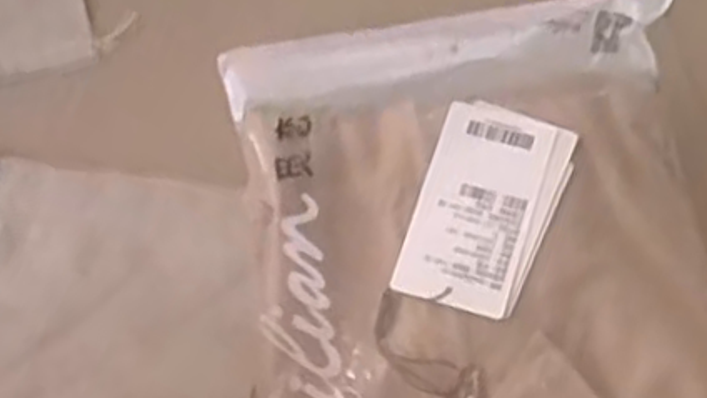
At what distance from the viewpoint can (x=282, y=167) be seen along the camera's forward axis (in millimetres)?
611

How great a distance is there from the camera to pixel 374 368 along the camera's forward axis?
0.563m

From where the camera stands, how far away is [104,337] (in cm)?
63.7

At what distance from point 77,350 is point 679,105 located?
16.16 inches

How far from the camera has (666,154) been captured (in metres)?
0.624

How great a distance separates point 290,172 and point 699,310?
0.786 feet

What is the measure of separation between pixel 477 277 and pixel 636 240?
0.302 ft

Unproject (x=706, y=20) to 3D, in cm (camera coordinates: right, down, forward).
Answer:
(23.9, -12.1, 71.6)

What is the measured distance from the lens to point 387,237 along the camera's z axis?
0.592m

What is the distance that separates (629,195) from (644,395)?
113 mm

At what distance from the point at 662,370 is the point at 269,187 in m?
0.239

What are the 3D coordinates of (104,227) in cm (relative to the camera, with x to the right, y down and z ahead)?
(-15.5, 1.8, 68.0)

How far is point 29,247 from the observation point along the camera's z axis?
671mm

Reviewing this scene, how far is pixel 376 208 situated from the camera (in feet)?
1.973

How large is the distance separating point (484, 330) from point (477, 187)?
82 millimetres

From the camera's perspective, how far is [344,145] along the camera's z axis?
621mm

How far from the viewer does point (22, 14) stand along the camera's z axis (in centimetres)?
75.5

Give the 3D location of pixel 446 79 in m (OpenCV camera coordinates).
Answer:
(0.055, -0.071, 0.634)
